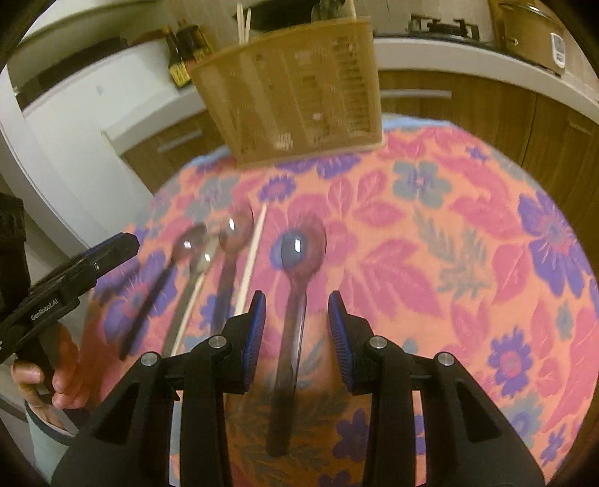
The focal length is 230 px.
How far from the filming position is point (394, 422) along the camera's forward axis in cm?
4.3

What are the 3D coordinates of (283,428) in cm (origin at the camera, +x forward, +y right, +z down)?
(10.3, -0.9, 10.9)

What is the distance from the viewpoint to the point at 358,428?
94 mm

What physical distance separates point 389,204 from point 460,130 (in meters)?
0.18

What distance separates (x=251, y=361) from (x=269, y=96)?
21.9cm

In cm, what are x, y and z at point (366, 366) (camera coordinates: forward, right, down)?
(7.0, 2.4, 4.3)

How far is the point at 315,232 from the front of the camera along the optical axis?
0.18 metres

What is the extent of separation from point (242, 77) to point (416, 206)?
0.650ft

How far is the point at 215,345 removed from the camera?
0.241 feet

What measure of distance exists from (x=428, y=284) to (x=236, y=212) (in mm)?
184

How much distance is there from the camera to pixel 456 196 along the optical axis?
6.50 inches

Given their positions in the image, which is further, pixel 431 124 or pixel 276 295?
pixel 431 124

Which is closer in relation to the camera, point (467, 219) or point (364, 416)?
point (364, 416)

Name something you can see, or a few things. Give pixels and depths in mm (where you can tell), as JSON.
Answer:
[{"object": "floral tablecloth", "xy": [467, 262], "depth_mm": 131}, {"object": "rice cooker", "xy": [531, 33]}, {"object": "chopstick", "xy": [251, 262], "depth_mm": 177}]

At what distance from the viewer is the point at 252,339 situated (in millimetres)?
83

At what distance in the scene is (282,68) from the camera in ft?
0.54

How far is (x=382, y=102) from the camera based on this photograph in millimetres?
315

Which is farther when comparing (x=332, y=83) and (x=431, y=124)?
(x=431, y=124)
